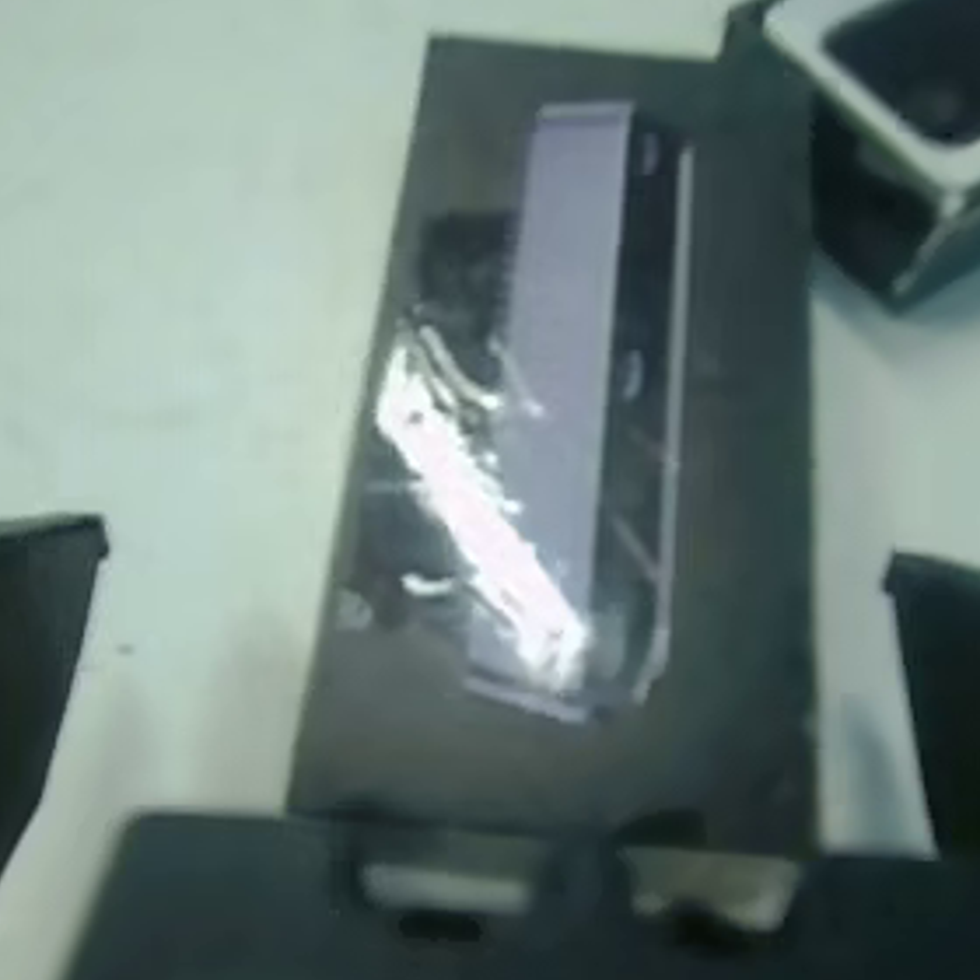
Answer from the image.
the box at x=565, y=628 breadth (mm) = 52
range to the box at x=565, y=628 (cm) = 10.9
